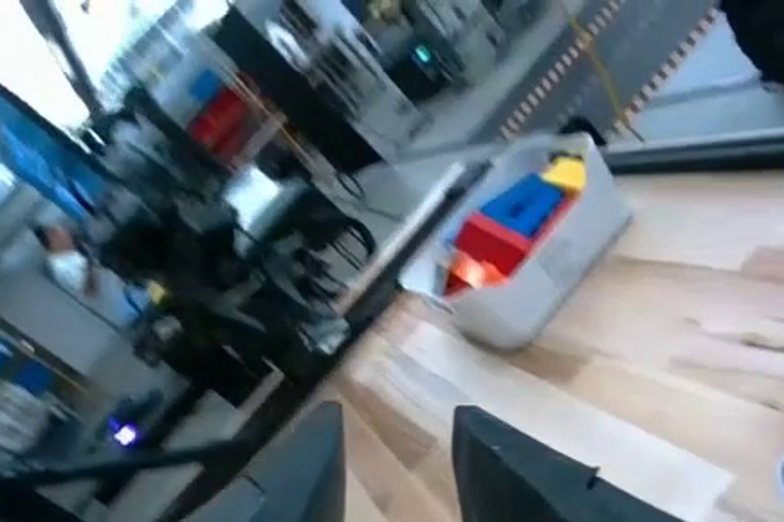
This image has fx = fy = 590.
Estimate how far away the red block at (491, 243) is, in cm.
53.9
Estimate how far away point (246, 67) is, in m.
4.552
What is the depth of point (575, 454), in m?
0.401
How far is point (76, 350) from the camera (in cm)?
485.0
